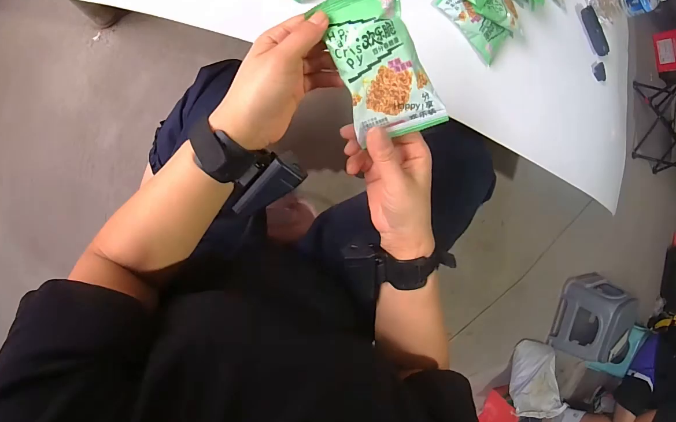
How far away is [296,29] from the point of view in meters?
0.255

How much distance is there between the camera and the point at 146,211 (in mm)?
269

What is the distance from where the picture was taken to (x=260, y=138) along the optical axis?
0.279 meters

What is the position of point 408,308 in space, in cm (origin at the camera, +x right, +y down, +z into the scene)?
(7.5, 10.3, 36.1)

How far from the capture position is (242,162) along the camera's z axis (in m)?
0.279

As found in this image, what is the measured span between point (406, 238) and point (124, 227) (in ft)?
0.846

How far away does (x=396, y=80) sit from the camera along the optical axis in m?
0.271

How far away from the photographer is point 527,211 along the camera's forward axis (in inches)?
44.91

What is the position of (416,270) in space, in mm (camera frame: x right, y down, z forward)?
(79, 59, 346)

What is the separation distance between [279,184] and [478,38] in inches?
15.55

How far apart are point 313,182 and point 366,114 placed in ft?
1.923

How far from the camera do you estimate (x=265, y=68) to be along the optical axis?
0.807ft

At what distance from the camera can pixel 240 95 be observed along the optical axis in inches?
10.08

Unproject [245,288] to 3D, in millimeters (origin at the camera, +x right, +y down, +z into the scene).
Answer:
(-98, 86, 373)

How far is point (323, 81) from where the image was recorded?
0.317 m

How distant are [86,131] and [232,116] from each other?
0.726 metres
